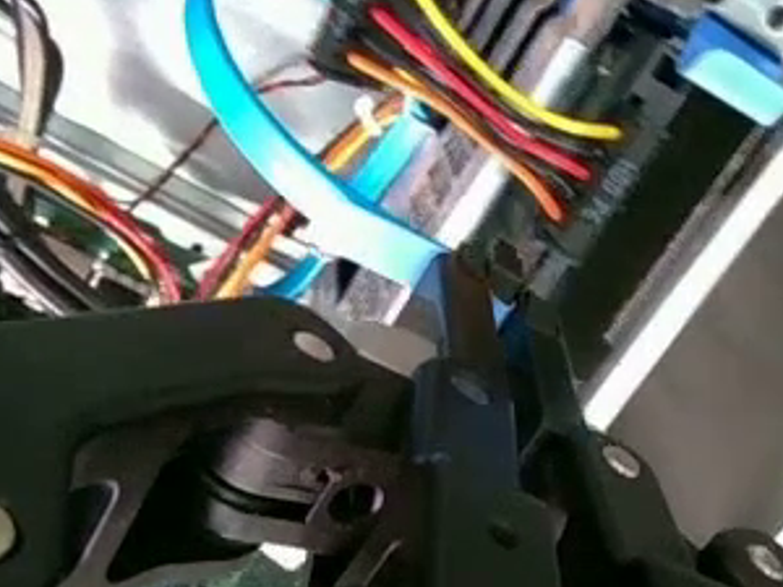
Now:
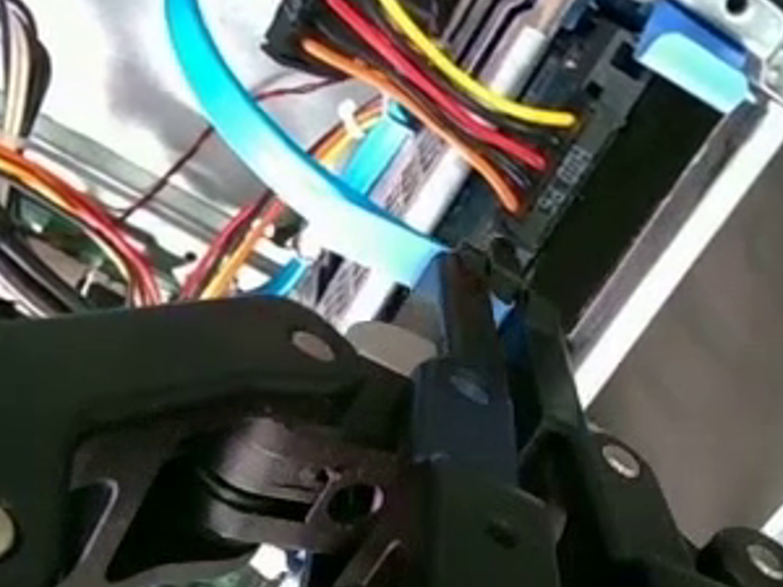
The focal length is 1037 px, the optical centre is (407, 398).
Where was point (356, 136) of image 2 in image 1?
[373, 135]
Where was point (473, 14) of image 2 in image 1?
[491, 10]
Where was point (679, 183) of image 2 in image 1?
[713, 191]
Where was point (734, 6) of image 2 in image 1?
[775, 21]
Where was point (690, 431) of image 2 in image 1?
[700, 418]
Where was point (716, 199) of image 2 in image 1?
[750, 206]
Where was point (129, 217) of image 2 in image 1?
[135, 210]
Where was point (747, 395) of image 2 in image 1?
[759, 384]
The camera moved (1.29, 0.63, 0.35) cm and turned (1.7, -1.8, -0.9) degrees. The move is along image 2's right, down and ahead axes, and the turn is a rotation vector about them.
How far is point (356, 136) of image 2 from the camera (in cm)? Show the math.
In image 1: (373, 135)
Lens distortion: small
Corrected for the turn = (373, 135) rotated by (-1.7, 1.8, 0.9) degrees = (410, 167)
Disparity in x = 410 - 356 = 54 px
Pixels from centre = 410 - 407 = 3 px
Depth = (focal length × move right - pixels from centre × move ahead) / disparity = (1037 × 1.29 - 3 × 0.35) / 54 = (1337.73 - 1.05) / 54 = 1336.68 / 54 = 24.8 cm
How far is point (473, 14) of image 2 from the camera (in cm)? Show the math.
In image 1: (491, 10)
Lens distortion: small
Corrected for the turn = (491, 10) rotated by (-1.7, 1.8, 0.9) degrees = (529, 45)
Disparity in x = 529 - 473 = 56 px
Pixels from centre = 529 - 407 = 122 px
Depth = (focal length × move right - pixels from centre × move ahead) / disparity = (1037 × 1.29 - 122 × 0.35) / 56 = (1337.73 - 42.7) / 56 = 1295.03 / 56 = 23.1 cm
